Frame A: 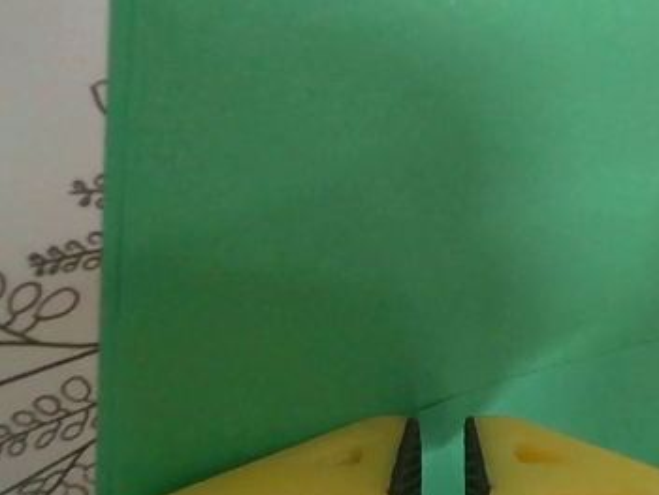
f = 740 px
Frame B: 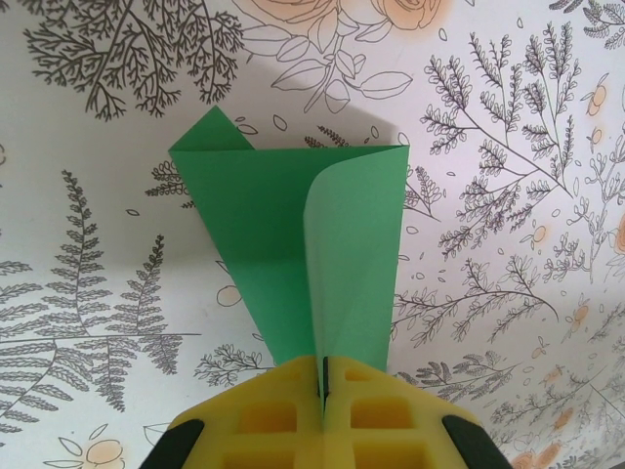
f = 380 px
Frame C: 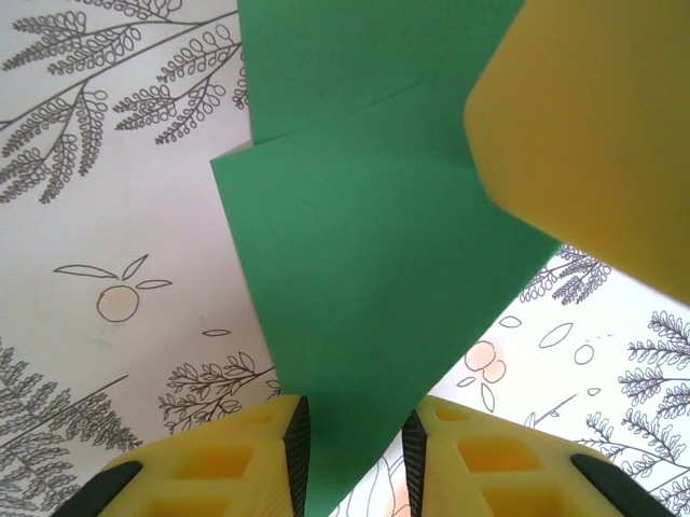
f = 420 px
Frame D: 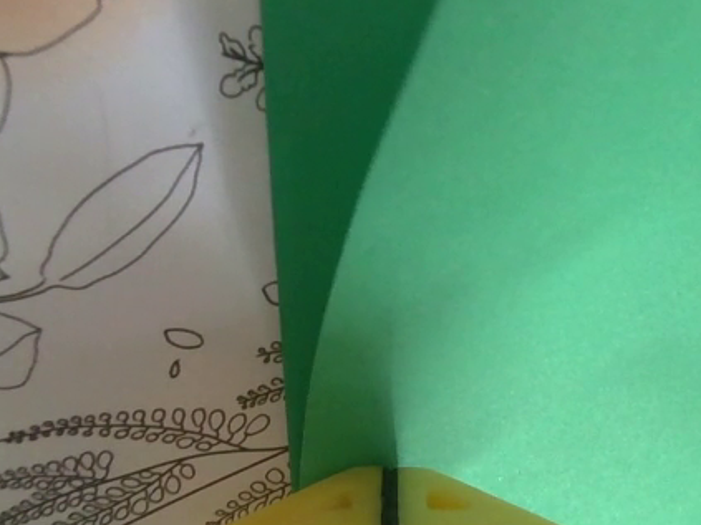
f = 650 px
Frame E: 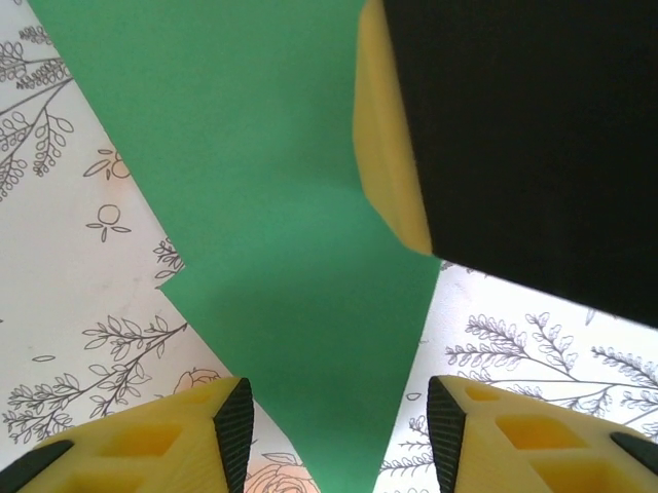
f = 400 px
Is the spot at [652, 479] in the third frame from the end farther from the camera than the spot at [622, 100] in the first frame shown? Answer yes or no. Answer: Yes
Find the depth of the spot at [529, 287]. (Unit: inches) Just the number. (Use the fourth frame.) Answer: 3.5
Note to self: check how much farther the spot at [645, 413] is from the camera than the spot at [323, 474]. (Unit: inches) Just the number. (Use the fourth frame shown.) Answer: 0.8
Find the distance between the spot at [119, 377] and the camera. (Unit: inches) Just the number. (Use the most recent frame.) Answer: 4.4
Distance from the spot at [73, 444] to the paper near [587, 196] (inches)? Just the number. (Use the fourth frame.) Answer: 2.8
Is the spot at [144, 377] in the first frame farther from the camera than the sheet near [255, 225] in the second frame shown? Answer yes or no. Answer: No
